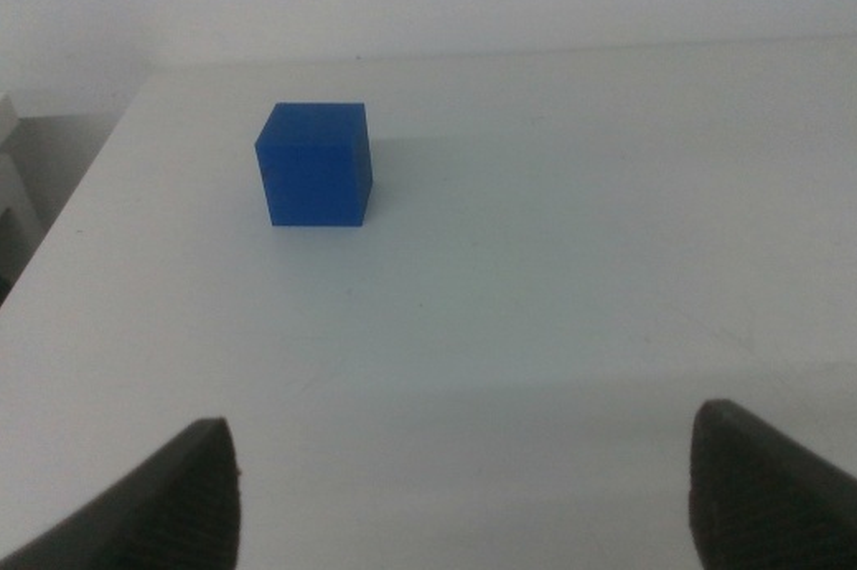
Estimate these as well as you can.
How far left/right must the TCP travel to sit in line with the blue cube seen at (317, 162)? 2.7 inches to the left.
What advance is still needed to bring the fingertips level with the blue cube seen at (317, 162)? Approximately 10.4 inches.
